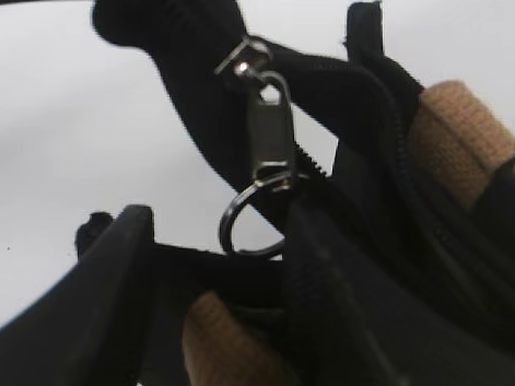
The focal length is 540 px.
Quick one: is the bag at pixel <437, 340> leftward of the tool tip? No.
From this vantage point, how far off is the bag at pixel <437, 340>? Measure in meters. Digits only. 0.069
